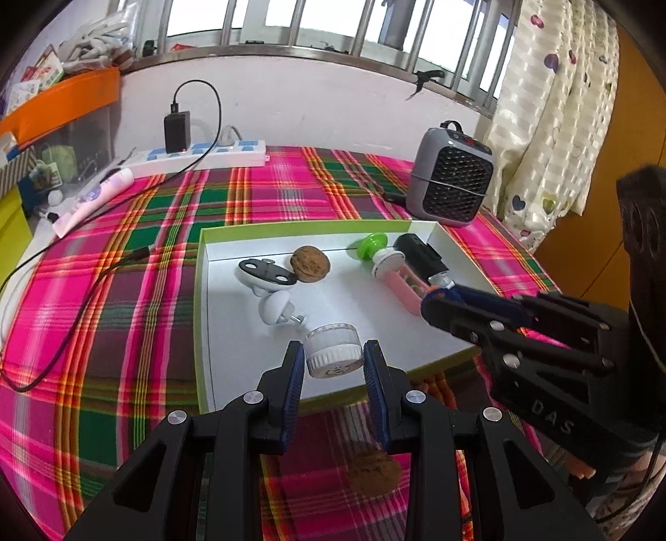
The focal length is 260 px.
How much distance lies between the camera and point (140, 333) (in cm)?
14.7

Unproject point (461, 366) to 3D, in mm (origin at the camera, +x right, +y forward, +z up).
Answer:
(105, 182, -68)

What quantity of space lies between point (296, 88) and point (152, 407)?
1.855 ft

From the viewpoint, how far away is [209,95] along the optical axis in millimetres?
370

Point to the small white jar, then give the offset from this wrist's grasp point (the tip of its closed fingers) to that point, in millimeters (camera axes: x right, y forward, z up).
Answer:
[333,348], offset (1, -22, 7)

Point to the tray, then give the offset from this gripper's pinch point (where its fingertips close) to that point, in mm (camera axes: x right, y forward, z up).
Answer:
[200, 291], offset (-89, 27, 29)

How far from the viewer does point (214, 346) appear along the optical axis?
155 millimetres

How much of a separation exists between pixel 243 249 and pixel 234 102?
1.342 feet

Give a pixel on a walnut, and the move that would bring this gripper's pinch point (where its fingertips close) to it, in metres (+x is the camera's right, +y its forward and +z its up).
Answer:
(310, 264), offset (-0.017, 0.065, 0.049)

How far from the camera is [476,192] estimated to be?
0.293 meters

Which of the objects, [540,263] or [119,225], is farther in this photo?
[540,263]

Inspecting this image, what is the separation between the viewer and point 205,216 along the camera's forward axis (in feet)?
0.828

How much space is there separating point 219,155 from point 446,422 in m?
0.416

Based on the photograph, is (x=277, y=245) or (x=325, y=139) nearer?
(x=277, y=245)

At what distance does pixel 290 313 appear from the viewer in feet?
0.564

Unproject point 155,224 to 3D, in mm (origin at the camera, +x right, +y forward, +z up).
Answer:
(-196, 230, 65)

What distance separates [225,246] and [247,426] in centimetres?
17.0

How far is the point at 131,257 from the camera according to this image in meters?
0.183

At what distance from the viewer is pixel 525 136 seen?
0.482 meters

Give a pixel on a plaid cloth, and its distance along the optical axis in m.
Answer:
[125,333], 0.143 m

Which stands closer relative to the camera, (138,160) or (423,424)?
(423,424)
